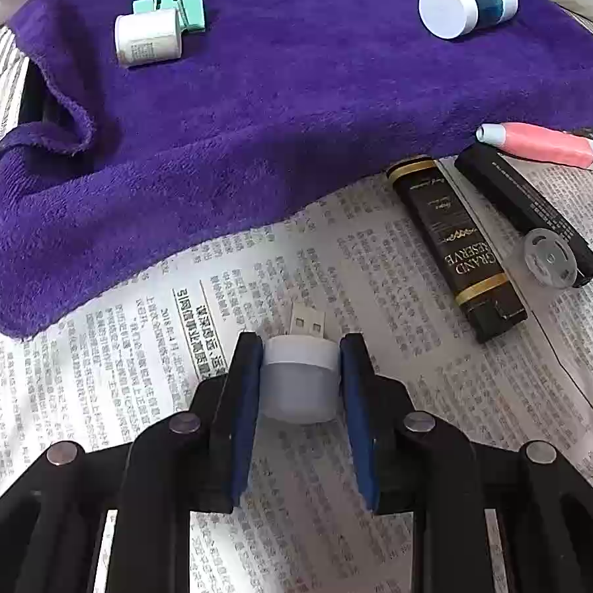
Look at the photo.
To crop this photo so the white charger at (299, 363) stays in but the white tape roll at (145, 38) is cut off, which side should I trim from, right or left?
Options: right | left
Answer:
left
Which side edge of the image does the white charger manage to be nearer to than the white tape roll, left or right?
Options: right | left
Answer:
right
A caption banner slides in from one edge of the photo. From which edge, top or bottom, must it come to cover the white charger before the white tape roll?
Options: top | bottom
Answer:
bottom
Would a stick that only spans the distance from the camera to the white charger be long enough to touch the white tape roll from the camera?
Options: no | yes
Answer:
no
